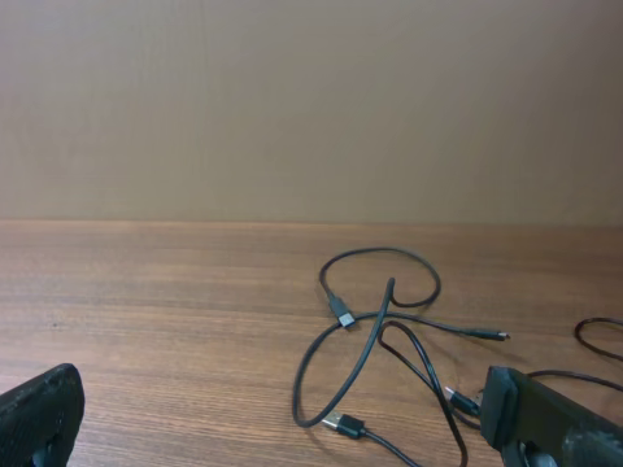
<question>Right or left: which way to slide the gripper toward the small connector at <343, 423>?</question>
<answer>right</answer>
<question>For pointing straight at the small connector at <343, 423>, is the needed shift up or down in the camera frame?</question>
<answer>down</answer>
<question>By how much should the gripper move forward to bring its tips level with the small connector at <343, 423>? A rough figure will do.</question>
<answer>0.15 meters</answer>
